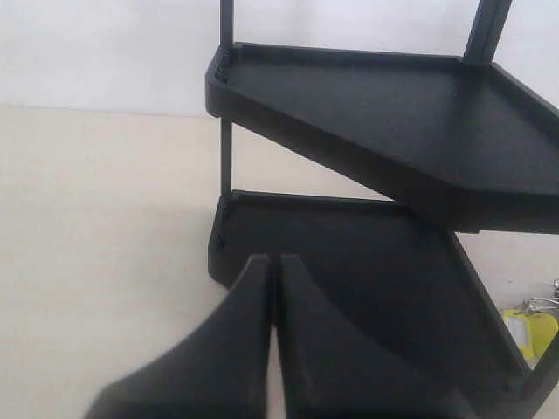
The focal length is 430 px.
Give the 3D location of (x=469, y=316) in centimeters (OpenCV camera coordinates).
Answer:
(16.1, 10.6, 36.5)

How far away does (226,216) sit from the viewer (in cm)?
44.3

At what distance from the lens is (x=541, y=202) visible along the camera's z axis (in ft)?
0.687

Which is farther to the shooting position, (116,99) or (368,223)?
(116,99)

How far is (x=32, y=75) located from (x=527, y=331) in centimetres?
69.3

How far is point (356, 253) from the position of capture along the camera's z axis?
418mm

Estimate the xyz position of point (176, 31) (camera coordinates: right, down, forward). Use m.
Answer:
(-0.142, -0.223, 0.609)

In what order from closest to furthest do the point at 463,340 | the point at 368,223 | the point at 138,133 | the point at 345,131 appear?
the point at 345,131 < the point at 463,340 < the point at 368,223 < the point at 138,133

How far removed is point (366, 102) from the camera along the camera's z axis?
30.7cm

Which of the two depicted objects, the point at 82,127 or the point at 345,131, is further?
the point at 82,127

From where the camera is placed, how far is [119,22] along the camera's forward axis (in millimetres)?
602

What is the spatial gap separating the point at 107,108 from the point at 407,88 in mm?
487

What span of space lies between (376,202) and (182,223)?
0.709 feet

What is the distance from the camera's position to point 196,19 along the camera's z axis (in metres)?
0.601

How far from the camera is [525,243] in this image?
0.474 metres

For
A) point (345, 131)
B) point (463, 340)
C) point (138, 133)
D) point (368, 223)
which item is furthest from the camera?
point (138, 133)

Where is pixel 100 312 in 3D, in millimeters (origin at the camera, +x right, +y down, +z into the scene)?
(-144, 99, 353)

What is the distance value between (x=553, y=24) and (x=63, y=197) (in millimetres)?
677

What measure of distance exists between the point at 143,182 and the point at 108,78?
0.220 meters

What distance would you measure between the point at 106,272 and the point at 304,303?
346mm

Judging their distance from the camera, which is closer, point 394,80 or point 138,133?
point 394,80

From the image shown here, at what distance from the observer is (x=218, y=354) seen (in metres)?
0.067

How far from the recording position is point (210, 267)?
15.28 inches
